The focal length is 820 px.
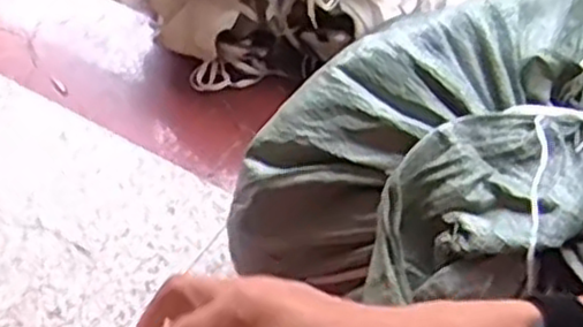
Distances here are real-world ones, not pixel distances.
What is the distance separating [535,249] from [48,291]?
57.0cm

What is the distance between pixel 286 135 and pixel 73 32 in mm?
615

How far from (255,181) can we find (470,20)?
0.881ft

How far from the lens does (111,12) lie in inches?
51.58

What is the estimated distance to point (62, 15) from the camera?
51.27 inches

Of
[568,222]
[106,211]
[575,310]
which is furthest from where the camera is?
[106,211]

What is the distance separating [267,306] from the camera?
365mm

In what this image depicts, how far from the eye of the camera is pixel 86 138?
3.742 feet

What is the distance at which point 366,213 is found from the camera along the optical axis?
29.99 inches

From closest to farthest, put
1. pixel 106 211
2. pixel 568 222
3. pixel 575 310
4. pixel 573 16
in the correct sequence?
pixel 575 310 < pixel 568 222 < pixel 573 16 < pixel 106 211

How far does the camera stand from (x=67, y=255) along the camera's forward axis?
3.309ft

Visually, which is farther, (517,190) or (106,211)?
(106,211)

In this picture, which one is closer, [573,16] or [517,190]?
[517,190]

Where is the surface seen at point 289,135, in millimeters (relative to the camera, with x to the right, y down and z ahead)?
(-1, -28, 793)

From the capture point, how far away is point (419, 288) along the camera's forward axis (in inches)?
27.46

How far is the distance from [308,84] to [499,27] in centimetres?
20.3

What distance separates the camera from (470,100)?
0.768m

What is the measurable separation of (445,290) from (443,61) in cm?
22.4

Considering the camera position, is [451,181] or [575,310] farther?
[451,181]

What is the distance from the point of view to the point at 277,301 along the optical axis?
1.212 feet

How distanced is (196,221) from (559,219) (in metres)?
0.504

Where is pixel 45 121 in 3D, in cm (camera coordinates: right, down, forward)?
(-34.4, -6.1, 116.1)

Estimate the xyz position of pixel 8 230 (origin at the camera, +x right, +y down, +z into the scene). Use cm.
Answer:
(-34.5, 8.0, 103.0)
